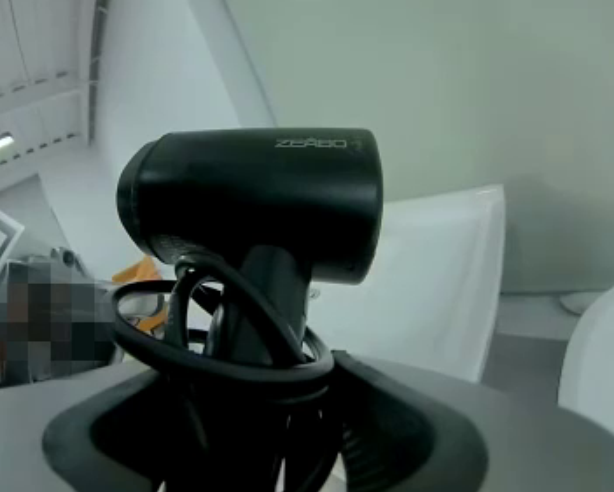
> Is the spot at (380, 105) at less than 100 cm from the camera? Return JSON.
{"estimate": true}
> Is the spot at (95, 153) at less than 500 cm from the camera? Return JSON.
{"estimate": true}
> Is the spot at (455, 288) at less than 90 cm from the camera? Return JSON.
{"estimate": true}
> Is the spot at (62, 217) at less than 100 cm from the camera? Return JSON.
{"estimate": false}
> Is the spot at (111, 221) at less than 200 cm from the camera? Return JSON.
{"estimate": false}
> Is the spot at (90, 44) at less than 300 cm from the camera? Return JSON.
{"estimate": true}
